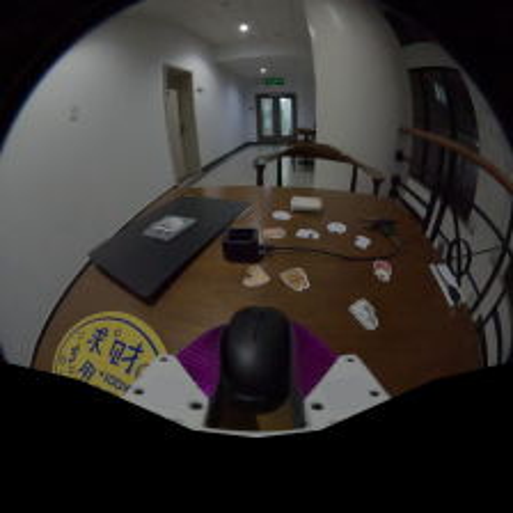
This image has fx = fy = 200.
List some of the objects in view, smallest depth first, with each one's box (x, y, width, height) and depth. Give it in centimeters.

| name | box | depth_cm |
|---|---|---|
| small sticker | [348, 300, 30, 30] | 21.2 |
| small sticker | [373, 261, 19, 21] | 26.1 |
| small sticker | [282, 268, 27, 23] | 26.4 |
| small sticker | [243, 266, 27, 20] | 27.1 |
| black charging dock | [222, 229, 41, 34] | 28.1 |
| black laptop | [89, 197, 161, 108] | 29.1 |
| small sticker | [355, 236, 16, 14] | 32.5 |
| small sticker | [263, 227, 23, 11] | 35.5 |
| small sticker | [327, 222, 19, 12] | 36.2 |
| small sticker | [144, 215, 51, 25] | 36.5 |
| wooden chair | [254, 142, 131, 53] | 104.3 |

